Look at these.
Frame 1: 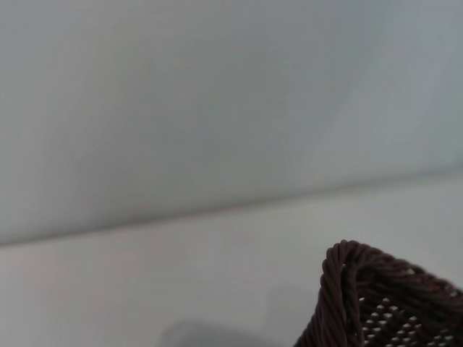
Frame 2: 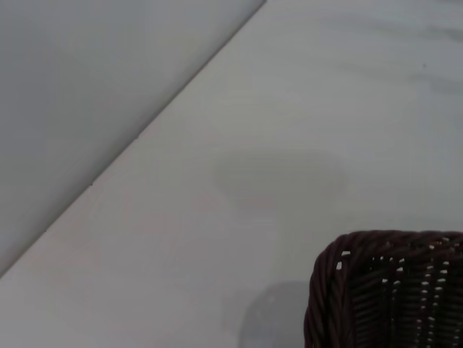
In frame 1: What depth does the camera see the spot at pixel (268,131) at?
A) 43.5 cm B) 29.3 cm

A

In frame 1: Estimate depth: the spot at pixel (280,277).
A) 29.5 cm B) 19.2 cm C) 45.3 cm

C

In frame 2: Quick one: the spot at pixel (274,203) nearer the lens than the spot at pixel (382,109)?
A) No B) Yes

B

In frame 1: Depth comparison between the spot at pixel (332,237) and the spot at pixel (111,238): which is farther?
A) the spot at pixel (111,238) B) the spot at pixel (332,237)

B

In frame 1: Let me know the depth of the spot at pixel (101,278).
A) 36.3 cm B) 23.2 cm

A

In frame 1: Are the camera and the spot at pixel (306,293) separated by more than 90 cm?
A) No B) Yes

A

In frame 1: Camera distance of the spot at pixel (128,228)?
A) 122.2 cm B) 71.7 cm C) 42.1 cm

C

